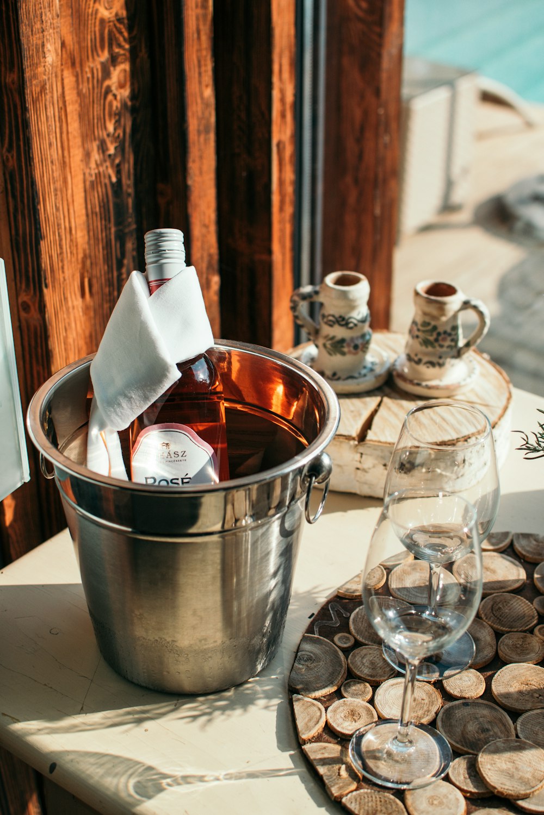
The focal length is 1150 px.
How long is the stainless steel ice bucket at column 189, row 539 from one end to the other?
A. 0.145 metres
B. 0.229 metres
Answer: B. 0.229 metres
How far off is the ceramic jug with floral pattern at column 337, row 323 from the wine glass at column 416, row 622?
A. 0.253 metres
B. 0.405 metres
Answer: B. 0.405 metres
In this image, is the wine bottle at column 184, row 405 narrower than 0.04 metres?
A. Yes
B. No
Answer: B. No
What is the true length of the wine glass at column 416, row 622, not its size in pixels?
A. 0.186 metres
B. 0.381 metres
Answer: A. 0.186 metres
